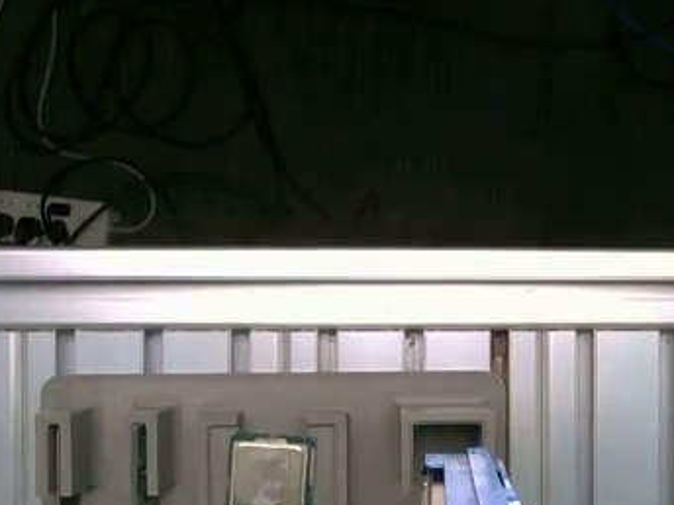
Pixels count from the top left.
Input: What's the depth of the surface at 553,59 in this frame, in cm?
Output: 118.2 centimetres.
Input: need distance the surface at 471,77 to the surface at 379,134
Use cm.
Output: The distance is about 16.5 centimetres.
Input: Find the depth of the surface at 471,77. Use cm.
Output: Its depth is about 119.2 centimetres.
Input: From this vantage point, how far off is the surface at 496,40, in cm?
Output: 119.2 centimetres or so.
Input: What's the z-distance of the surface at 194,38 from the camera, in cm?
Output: That's 124.2 centimetres.
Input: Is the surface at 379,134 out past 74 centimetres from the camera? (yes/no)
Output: yes
